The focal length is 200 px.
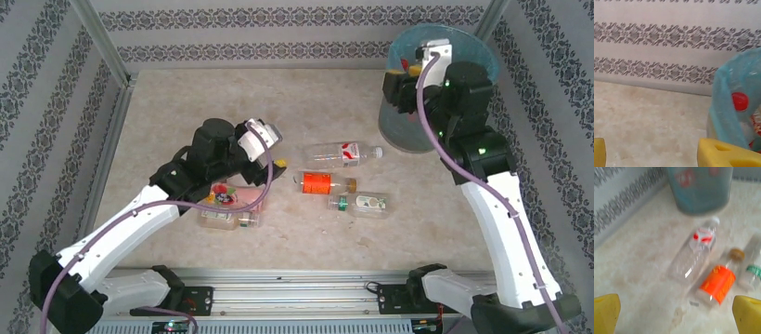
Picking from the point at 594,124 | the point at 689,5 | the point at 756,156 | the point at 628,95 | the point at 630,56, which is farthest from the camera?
the point at 628,95

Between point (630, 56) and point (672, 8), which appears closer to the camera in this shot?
point (672, 8)

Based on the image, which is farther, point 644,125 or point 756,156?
point 644,125

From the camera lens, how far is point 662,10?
51.4cm

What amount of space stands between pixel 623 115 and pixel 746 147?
1.460ft

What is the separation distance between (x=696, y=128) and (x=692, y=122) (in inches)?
0.88

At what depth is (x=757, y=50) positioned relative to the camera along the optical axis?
0.370m

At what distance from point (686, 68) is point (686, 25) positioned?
0.146 m

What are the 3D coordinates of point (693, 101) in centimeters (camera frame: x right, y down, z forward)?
(5.0, 5.7, 66.0)

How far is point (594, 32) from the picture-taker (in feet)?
1.931

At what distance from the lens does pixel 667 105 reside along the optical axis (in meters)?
0.646

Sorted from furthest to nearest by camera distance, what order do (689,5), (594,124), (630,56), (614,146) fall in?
(630,56) → (594,124) → (614,146) → (689,5)

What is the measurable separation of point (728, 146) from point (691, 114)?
1.781 ft

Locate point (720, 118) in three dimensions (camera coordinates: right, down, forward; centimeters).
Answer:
(5.6, 4.6, 28.2)

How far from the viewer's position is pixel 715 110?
11.51 inches

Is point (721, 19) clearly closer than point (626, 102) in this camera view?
Yes

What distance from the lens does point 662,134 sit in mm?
574

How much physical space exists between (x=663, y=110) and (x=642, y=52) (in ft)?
0.631

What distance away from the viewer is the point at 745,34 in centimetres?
52.9

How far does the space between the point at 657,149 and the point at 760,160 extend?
494 mm

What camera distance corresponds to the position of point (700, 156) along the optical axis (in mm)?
93

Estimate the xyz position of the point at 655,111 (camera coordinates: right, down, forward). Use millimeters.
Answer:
(-68, 87, 629)

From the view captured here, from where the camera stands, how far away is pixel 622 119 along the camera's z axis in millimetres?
606
